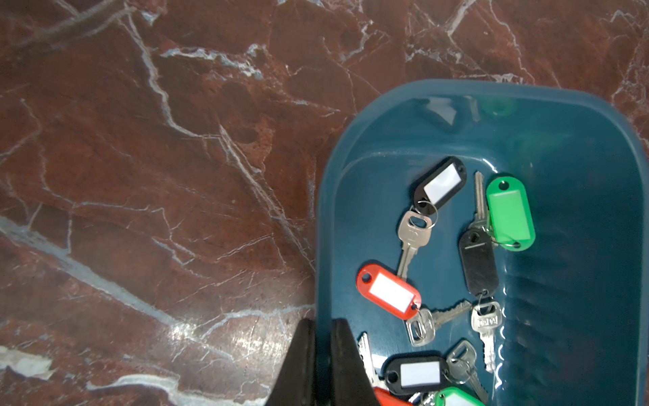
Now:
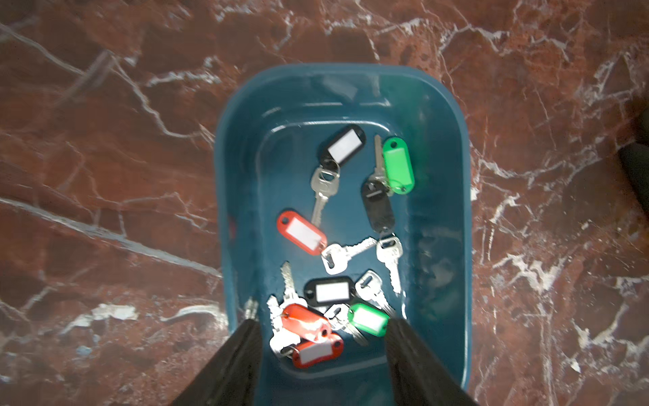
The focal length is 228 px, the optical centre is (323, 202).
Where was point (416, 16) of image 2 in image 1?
[510, 71]
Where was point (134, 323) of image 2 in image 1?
[43, 386]
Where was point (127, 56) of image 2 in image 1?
[146, 10]
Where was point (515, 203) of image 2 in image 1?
hidden
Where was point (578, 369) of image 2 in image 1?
out of view
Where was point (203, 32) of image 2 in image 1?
[257, 12]
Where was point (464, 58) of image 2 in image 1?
hidden
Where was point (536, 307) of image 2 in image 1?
out of view
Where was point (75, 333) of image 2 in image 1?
out of view
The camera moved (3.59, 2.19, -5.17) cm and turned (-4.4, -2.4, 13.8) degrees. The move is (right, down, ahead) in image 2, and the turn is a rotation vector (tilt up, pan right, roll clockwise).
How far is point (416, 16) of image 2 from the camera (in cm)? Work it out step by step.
Same point in image 1: (510, 71)
Lens distortion: small, but non-square pixels can throw off triangulation
Estimated depth ≈ 21.2 cm
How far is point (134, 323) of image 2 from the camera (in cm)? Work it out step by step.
Same point in image 1: (43, 386)
Lens distortion: small, but non-square pixels can throw off triangulation
Estimated depth ≈ 18.8 cm
